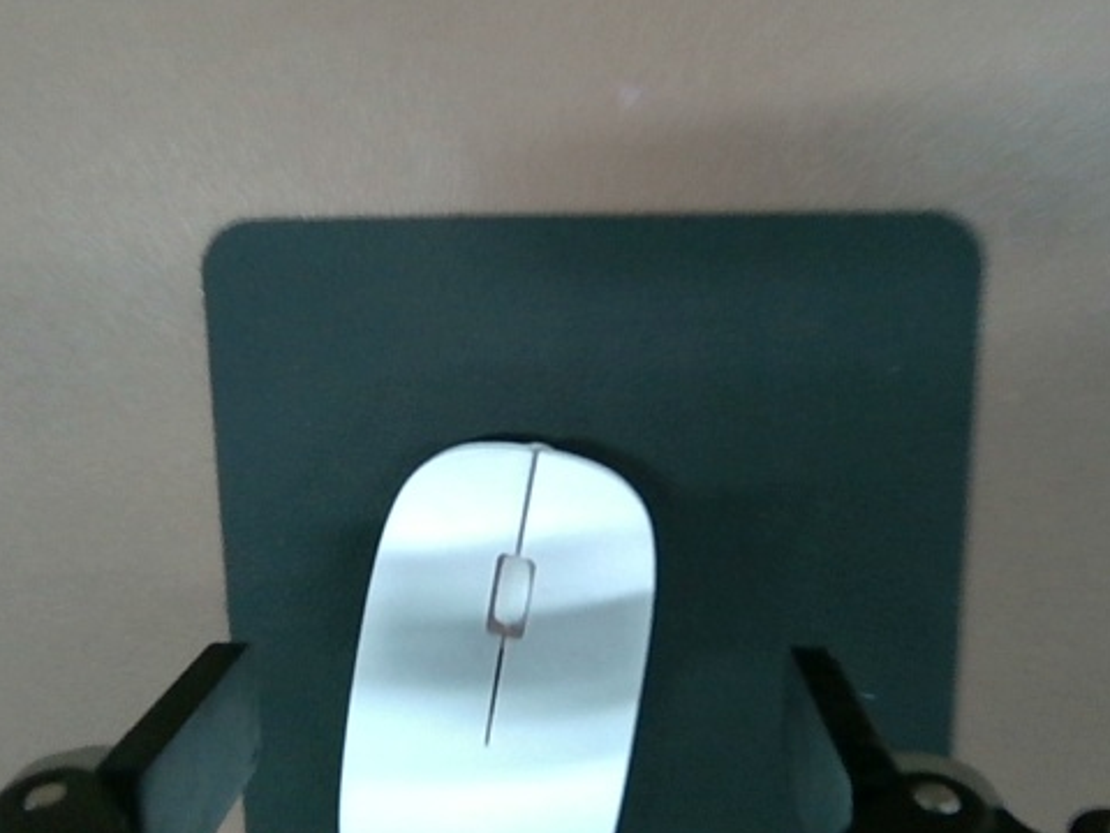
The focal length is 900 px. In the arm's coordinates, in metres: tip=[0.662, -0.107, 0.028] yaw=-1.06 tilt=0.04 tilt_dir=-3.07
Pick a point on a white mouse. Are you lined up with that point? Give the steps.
White mouse: pixel (505, 637)
Where the gripper would land: (525, 664)
Gap right in the image: about -0.004 m
Gap up in the image: about 0.006 m
Image right, in the arm's axes = (cos(yaw), sin(yaw)) = (cos(-1.06), sin(-1.06)) = (0.489, -0.872)
Image up, in the arm's axes = (-sin(yaw), cos(yaw)) = (0.872, 0.489)
Move = gap right * image right + gap up * image up = -0.004 * (0.489, -0.872) + 0.006 * (0.872, 0.489) = (0.003, 0.006) m
New position = tip + move = (0.662, -0.107) + (0.003, 0.006) = (0.665, -0.101) m
Distance to move = sqrt(0.003^2 + 0.006^2) = 0.007 m
Lined up (within 0.02 m)? 0.007 < 0.02, so yes
